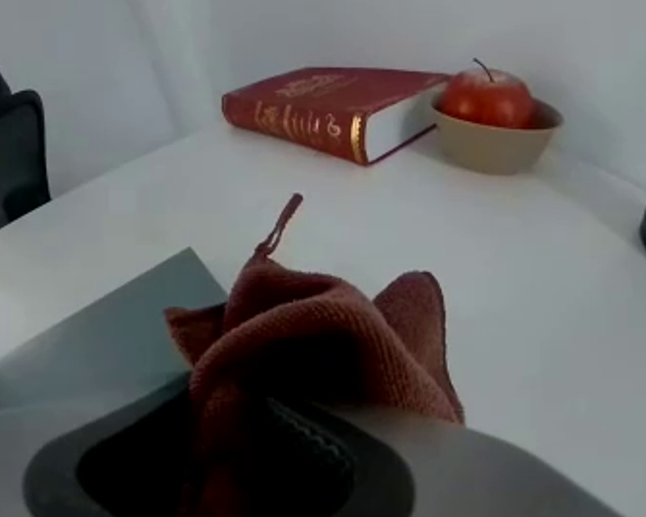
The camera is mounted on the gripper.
How far does the surface at (307, 39) lie from the point of view of this shot?
Answer:
16.4 in
nearer the camera? the surface at (112, 288) or the surface at (297, 315)
Answer:
the surface at (297, 315)
Give the depth of the surface at (43, 299) relative to the camera.
Answer:
6.6 in
Straight-line distance, the surface at (112, 288) to the surface at (307, 39)?
Answer:
18.8 in
